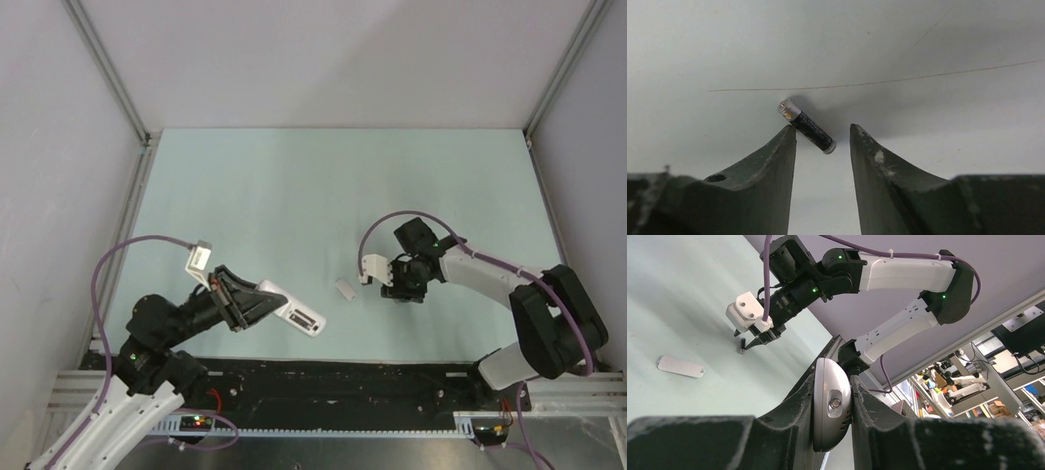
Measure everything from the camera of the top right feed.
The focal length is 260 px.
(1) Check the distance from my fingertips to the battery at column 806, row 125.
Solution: Close to 0.4 inches.
